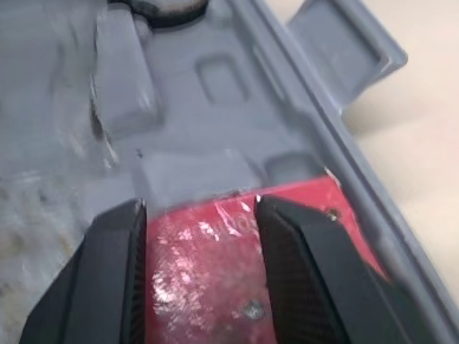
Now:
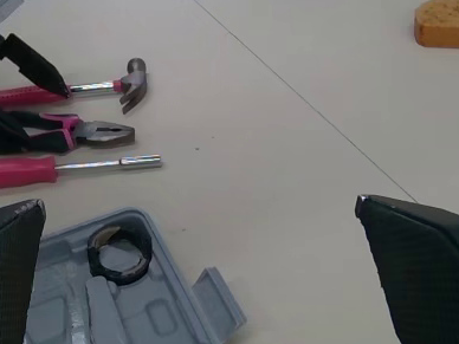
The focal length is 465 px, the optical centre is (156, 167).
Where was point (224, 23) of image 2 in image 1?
out of view
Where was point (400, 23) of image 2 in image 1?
out of view
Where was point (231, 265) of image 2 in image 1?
hidden
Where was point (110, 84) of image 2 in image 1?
out of view
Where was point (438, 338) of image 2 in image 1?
on the gripper
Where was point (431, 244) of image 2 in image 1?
on the gripper
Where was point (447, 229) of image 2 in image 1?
on the gripper
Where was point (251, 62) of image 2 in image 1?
out of view
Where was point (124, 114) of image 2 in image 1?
out of view
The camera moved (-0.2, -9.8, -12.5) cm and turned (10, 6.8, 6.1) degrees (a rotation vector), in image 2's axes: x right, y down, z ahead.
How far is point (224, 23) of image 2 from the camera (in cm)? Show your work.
In image 1: out of view, so can't triangulate
Depth: about 58.5 cm
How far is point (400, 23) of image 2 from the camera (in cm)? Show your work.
In image 1: out of view, so can't triangulate
Depth: about 54.6 cm
